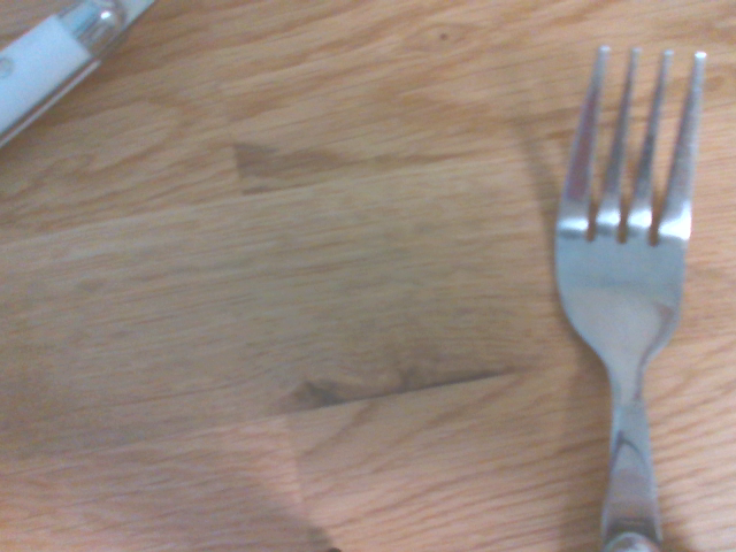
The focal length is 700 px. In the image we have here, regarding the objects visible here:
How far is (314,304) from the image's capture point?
0.508 feet

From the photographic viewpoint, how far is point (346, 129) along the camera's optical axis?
0.160 metres

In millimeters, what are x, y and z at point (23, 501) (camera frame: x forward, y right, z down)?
(150, -74, 50)

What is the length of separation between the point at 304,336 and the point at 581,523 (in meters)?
0.070

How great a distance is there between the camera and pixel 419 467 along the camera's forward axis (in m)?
0.149

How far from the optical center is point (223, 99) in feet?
0.532

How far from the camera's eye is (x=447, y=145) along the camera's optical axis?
15.9cm

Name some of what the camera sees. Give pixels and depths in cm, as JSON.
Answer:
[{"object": "metal tines", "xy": [627, 219], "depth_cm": 15.3}]

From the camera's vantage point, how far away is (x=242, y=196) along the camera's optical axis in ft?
0.521

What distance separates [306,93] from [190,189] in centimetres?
3.5

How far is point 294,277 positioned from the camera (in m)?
0.156

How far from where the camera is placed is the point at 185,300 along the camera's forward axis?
15.6cm

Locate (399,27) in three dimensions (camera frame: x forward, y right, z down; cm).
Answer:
(16.4, 0.7, -5.7)

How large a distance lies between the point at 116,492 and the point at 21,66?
9.3 centimetres

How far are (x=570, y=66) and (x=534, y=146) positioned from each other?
0.021m
